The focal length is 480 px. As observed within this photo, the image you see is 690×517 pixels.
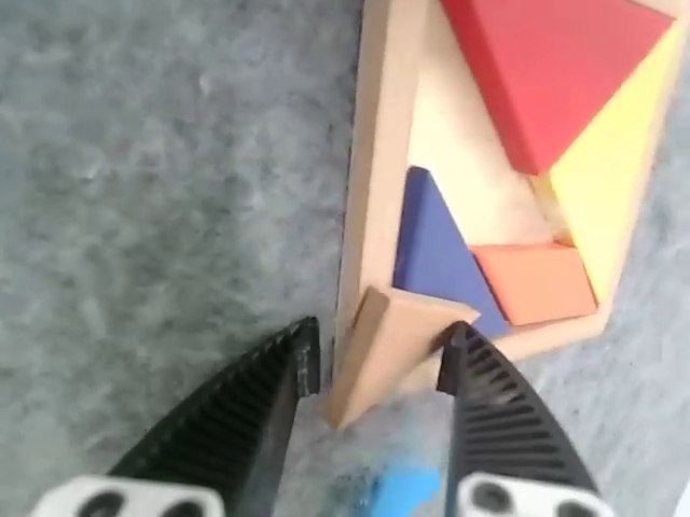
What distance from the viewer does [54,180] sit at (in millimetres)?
80

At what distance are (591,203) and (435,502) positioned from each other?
11.7 cm

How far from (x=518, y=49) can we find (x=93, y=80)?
0.09m

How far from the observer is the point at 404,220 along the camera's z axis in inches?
4.67

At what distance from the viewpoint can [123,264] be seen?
0.09m

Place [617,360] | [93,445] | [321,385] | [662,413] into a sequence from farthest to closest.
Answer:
[662,413]
[617,360]
[321,385]
[93,445]

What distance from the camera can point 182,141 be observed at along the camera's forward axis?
9.0cm

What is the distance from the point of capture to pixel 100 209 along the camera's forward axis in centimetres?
8.6

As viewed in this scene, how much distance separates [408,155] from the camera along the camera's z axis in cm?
11.1

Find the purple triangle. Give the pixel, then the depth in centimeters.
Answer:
(431, 242), 12.2 centimeters

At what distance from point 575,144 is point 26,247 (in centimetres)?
14.0

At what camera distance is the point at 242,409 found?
9.2cm

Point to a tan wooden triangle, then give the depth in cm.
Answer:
(388, 343), 11.7 cm

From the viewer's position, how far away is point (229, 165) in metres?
0.10

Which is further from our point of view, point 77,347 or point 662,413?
point 662,413

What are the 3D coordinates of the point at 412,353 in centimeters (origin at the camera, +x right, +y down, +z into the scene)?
(1.5, 2.5, 12.6)

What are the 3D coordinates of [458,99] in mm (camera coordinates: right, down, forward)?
(26, -40, 121)

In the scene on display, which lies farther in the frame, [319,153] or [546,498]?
[319,153]

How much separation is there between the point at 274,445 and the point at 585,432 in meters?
0.19
